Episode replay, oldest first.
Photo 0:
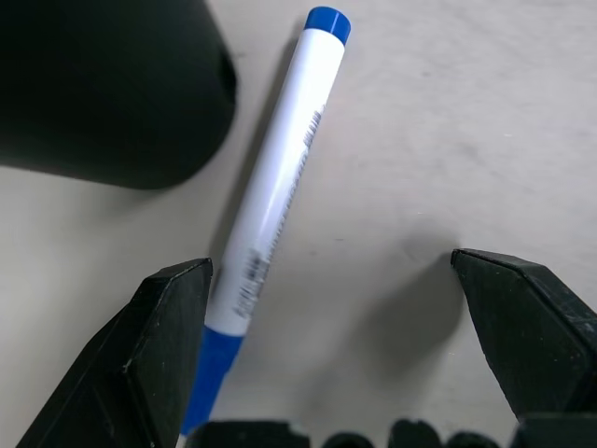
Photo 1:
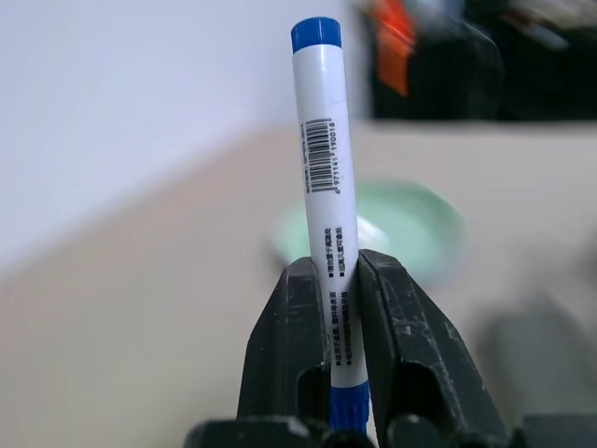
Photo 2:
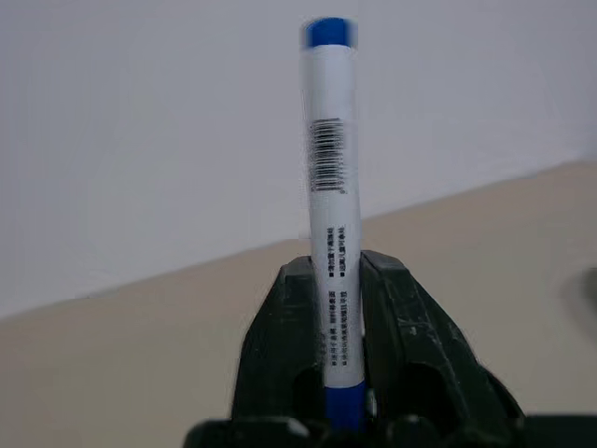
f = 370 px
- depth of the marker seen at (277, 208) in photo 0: 10.4 cm
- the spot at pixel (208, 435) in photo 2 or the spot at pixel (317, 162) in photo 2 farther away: the spot at pixel (317, 162) in photo 2
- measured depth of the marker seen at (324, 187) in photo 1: 9.3 cm
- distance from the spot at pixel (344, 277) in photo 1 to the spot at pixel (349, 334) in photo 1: 1.5 cm
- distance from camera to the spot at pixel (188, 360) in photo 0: 8.2 cm
